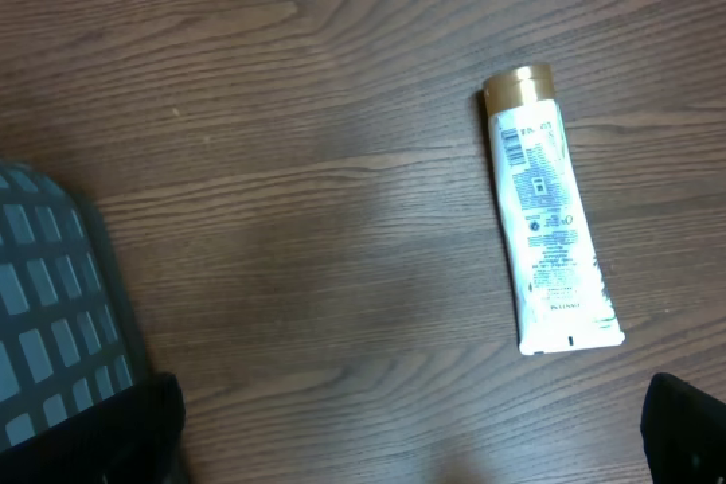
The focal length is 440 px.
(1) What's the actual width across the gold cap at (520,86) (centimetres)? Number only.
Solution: 2.4
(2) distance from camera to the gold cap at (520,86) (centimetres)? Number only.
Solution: 29.3
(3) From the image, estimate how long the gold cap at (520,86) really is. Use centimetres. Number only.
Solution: 4.7
